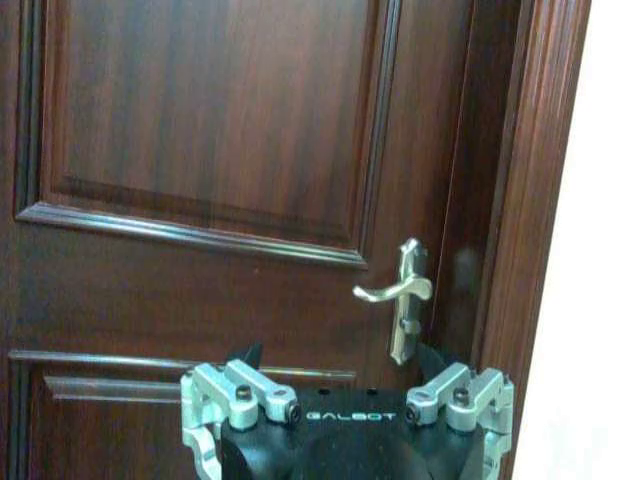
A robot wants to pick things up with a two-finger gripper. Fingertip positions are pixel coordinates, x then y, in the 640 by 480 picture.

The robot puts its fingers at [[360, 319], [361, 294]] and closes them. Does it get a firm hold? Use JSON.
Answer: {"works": false, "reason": "finger_hits_object"}

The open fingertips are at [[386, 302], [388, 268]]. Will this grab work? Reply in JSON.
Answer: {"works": true}

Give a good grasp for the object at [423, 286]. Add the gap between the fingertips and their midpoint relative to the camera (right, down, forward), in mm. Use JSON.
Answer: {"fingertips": [[388, 269], [391, 301]], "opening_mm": 35, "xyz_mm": [91, 45, 465]}

